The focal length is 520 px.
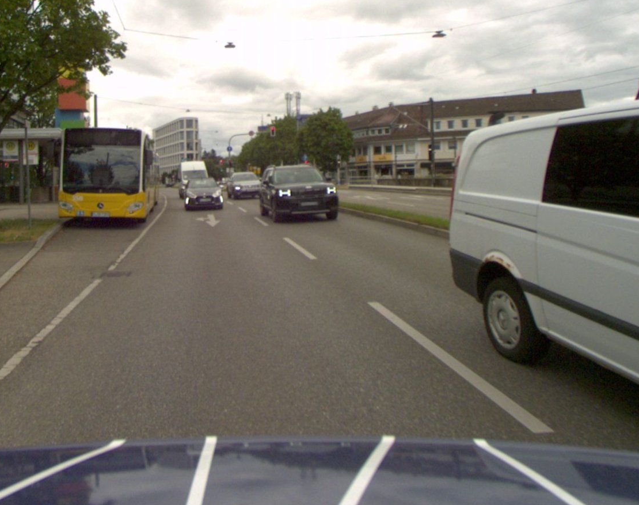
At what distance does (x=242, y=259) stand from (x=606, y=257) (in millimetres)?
7743

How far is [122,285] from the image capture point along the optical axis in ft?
26.3

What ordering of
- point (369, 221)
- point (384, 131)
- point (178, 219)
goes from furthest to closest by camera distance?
point (384, 131), point (178, 219), point (369, 221)

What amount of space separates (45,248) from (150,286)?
4.76 metres

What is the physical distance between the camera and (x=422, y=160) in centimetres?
7870

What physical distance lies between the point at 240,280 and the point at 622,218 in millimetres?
6025

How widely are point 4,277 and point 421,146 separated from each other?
75.0 m

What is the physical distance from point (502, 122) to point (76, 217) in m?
77.5

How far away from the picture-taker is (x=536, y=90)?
261ft

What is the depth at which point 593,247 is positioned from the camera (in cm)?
345

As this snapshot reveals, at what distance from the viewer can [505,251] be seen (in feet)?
14.1

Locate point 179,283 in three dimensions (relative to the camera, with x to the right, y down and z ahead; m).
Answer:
(-2.22, 0.49, 7.99)

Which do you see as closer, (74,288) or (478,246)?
(478,246)

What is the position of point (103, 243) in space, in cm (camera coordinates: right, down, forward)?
(-536, -17, 1225)

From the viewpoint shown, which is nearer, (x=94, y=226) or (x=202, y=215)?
(x=94, y=226)

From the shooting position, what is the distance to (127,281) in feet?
27.3

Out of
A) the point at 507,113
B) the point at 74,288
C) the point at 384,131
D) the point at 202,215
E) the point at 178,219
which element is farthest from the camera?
the point at 384,131

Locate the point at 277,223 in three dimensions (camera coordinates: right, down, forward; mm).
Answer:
(-1393, -883, 15856)

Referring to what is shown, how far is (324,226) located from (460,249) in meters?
11.0

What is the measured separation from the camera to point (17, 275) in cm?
805

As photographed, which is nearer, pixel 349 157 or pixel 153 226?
pixel 153 226

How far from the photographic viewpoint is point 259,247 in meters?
11.9

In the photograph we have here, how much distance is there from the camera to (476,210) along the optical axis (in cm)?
478
